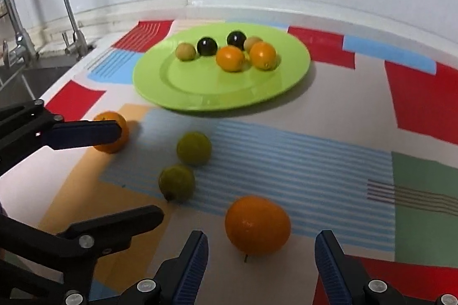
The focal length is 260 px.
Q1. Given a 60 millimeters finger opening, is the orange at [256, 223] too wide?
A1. nope

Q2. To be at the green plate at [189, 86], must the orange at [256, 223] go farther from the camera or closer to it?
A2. farther

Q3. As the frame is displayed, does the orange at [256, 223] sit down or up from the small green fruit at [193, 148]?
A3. down

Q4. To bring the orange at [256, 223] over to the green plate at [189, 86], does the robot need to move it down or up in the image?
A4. up

